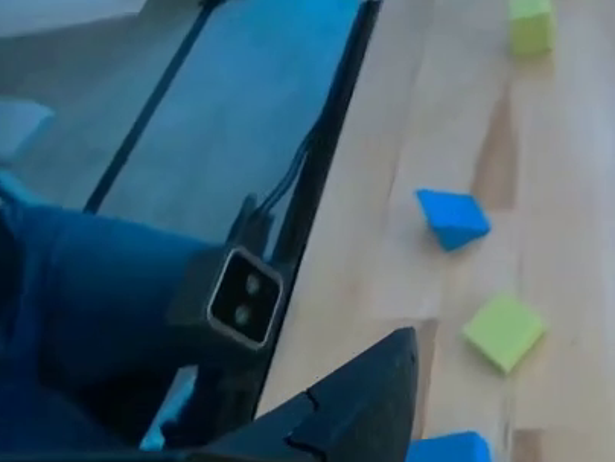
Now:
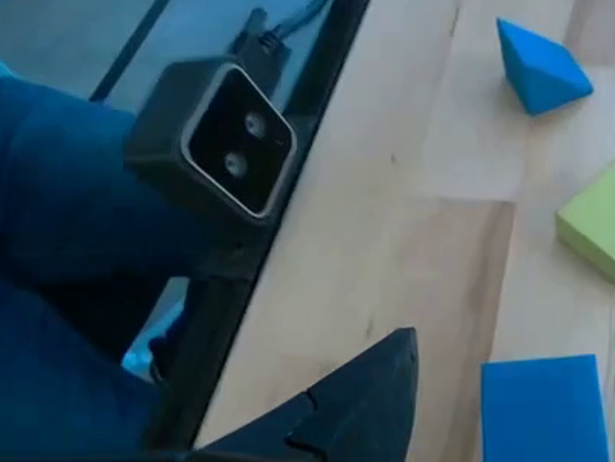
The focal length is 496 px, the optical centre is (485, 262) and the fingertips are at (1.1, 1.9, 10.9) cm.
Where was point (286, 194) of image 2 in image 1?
[279, 323]
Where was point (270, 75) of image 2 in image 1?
[260, 238]
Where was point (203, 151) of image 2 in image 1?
[220, 311]
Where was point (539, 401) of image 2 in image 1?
out of view
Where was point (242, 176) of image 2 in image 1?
[247, 320]
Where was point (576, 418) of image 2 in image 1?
out of view
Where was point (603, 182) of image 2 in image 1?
[491, 305]
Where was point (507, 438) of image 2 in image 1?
out of view
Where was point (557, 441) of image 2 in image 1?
out of view
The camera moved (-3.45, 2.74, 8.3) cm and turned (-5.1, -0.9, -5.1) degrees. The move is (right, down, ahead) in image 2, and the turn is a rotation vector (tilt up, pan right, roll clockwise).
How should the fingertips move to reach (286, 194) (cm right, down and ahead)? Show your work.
Match in image 1: (279, 323)
Lens distortion: small
Corrected for the turn = (279, 323) rotated by (5.1, 0.9, 5.1) degrees = (287, 260)
Shift in y = 260 - 194 = 66 px
Pixels from centre = 260 - 262 = -2 px
Depth = (focal length * move down - pixels from centre * move ahead) / shift = (496 * 2.74 - (-2) * 8.3) / 66 = (1359.04 - (-16.6)) / 66 = 1375.64 / 66 = 20.8 cm
Right of the camera = (x - centre x) * depth / focal length = (286 - 485) * 20.8 / 496 = -8.3 cm
Down from the camera = (y - centre y) * depth / focal length = (194 - 262) * 20.8 / 496 = -2.9 cm
From the fingertips = (right, down, depth) - fingertips = (-8.3, -2.9, 20.8) - (1.1, 1.9, 10.9) = (-9.4, -4.8, 9.9) cm
Between the fingers? no
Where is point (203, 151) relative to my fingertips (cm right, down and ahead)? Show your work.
Match in image 1: (220, 311)
Lens distortion: small
Corrected for the turn = (220, 311) rotated by (5.1, 0.9, 5.1) degrees = (229, 243)
Shift in y = 243 - 151 = 92 px
Pixels from centre = 243 - 262 = -19 px
Depth = (focal length * move down - pixels from centre * move ahead) / shift = (496 * 2.74 - (-19) * 8.3) / 92 = (1359.04 - (-157.7)) / 92 = 1516.74 / 92 = 16.5 cm
Right of the camera = (x - centre x) * depth / focal length = (203 - 485) * 16.5 / 496 = -9.4 cm
Down from the camera = (y - centre y) * depth / focal length = (151 - 262) * 16.5 / 496 = -3.7 cm
From the fingertips = (right, down, depth) - fingertips = (-9.4, -3.7, 16.5) - (1.1, 1.9, 10.9) = (-10.5, -5.6, 5.6) cm
Between the fingers? no
